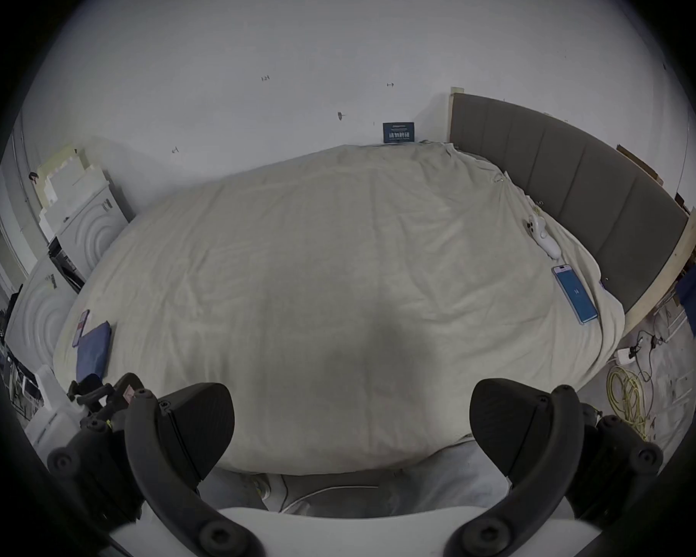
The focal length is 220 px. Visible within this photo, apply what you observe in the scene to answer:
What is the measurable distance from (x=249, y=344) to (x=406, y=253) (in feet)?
1.132

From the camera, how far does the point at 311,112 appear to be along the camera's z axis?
87.2 cm

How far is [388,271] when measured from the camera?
41.0 cm

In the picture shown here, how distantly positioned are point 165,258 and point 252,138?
30.89 inches

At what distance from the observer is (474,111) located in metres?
0.634

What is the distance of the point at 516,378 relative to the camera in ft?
0.795

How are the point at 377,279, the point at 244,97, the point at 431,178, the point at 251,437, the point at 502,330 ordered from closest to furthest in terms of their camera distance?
the point at 251,437, the point at 502,330, the point at 377,279, the point at 431,178, the point at 244,97

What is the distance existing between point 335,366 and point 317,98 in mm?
1144

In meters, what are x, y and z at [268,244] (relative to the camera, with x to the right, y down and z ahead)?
(-0.191, -0.081, 0.498)

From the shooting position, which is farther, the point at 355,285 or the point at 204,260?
the point at 204,260

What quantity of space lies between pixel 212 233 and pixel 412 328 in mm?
605

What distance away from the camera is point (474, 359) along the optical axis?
0.279 metres

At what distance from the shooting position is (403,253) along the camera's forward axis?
0.433 metres

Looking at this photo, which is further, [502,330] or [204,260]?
[204,260]

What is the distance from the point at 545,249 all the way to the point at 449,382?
410 millimetres

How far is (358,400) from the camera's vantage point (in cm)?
27.0

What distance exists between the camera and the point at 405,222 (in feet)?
1.611

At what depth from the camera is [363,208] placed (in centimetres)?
54.9

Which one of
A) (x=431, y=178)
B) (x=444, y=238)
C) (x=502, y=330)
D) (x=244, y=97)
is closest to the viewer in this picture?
(x=502, y=330)

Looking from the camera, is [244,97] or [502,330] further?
[244,97]

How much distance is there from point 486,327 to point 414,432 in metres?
0.202

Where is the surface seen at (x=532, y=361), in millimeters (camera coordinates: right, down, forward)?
(296, 136, 250)

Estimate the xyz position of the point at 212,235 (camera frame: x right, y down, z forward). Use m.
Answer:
(-0.404, -0.125, 0.560)
